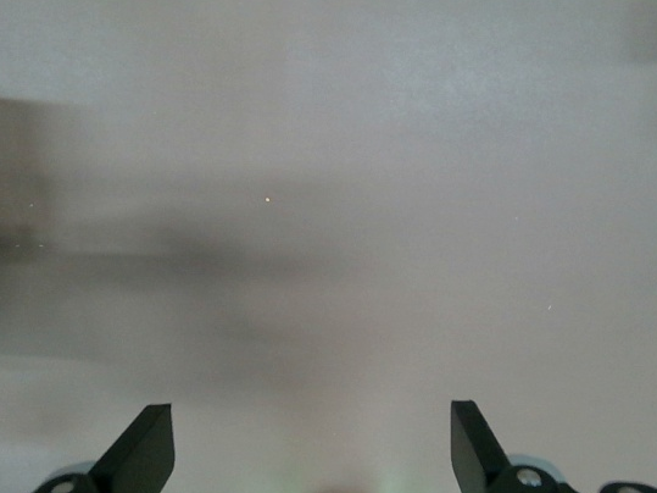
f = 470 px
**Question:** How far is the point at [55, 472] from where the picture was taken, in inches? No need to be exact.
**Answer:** 29 in

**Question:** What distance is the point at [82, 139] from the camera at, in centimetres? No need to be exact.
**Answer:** 60 cm

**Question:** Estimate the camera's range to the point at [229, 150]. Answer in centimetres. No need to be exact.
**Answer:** 58 cm

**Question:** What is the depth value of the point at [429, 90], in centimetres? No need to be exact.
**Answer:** 54 cm

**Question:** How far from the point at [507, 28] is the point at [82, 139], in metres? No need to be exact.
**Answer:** 0.53 m

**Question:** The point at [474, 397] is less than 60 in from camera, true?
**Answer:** yep

